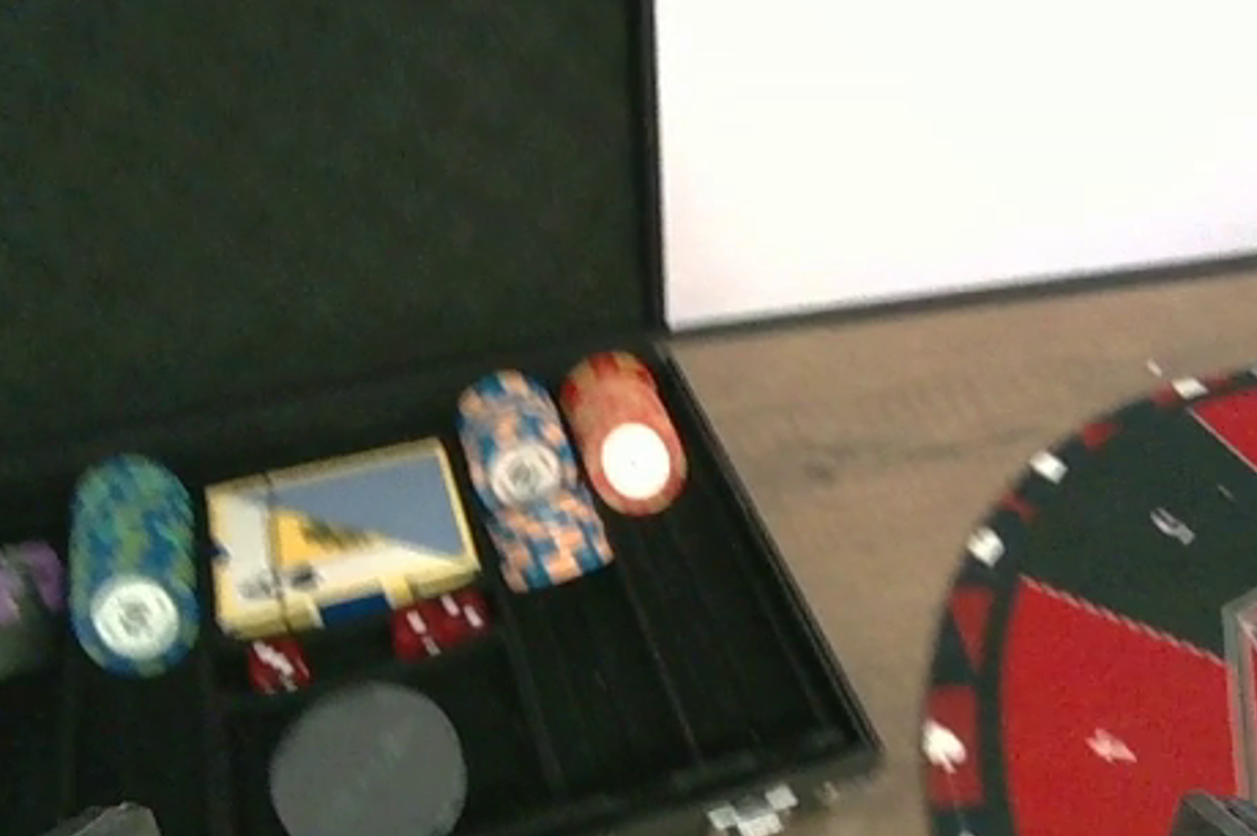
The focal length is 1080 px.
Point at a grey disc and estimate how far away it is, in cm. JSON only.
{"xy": [370, 766], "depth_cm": 34.3}
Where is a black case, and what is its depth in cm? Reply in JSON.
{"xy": [200, 146], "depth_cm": 36.7}
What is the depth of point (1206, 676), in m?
0.39
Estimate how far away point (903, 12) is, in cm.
44.4
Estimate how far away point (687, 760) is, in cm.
34.9
